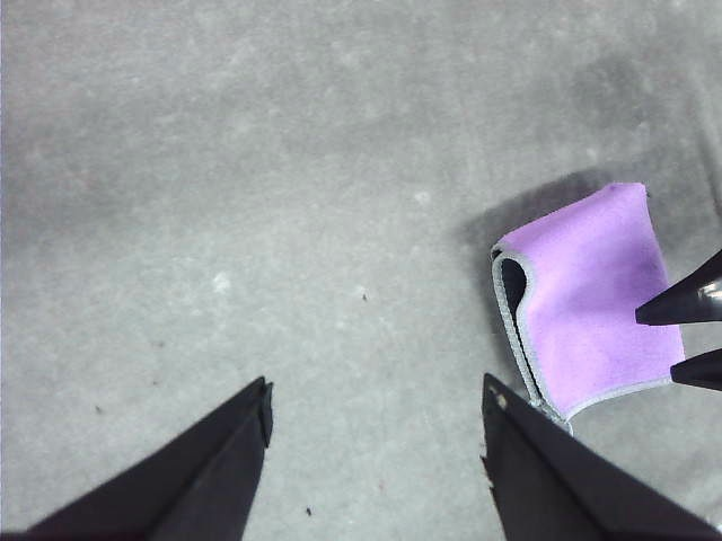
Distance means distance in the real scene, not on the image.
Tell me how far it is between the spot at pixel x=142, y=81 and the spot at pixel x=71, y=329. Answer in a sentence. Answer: The 3D distance between the spot at pixel x=142, y=81 and the spot at pixel x=71, y=329 comes to 13.1 cm.
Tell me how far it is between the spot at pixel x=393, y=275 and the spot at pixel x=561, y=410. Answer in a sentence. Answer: The 3D distance between the spot at pixel x=393, y=275 and the spot at pixel x=561, y=410 comes to 13.9 cm.
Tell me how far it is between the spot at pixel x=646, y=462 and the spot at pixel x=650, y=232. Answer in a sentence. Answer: The 3D distance between the spot at pixel x=646, y=462 and the spot at pixel x=650, y=232 comes to 16.8 cm.
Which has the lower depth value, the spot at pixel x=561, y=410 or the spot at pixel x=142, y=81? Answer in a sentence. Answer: Looking at the spot at pixel x=561, y=410 and the spot at pixel x=142, y=81, the camera sits closer to the spot at pixel x=142, y=81.
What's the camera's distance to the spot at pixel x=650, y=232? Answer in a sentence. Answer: The estimated depth of the spot at pixel x=650, y=232 from the camera is 33.6 cm.
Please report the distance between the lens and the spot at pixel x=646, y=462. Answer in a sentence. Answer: In camera coordinates, the spot at pixel x=646, y=462 has a depth of 37.2 cm.
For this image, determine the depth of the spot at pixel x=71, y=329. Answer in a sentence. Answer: In camera coordinates, the spot at pixel x=71, y=329 has a depth of 25.6 cm.
